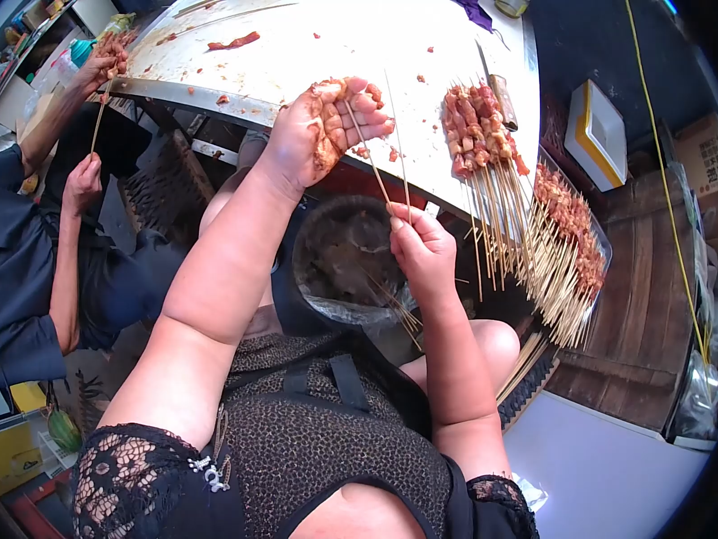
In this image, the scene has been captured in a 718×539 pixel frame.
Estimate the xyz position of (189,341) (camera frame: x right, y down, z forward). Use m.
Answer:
(-0.162, 0.072, 0.223)

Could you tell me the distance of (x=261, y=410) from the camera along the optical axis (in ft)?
0.715

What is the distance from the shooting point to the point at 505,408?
0.602m

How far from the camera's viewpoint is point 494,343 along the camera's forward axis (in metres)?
0.387

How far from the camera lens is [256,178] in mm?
241

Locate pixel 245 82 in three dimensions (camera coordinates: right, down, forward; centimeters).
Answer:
(-16.4, -28.0, 31.5)

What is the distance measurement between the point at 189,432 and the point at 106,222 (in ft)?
3.356

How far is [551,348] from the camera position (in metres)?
0.645

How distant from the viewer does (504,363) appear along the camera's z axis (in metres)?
0.373

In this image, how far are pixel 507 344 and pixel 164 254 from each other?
0.541m

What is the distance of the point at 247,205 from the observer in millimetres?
243

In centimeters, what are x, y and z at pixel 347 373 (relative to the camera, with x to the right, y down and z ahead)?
(-1.4, 14.3, 36.3)

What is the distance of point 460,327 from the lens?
1.025 feet

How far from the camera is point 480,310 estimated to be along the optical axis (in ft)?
3.054
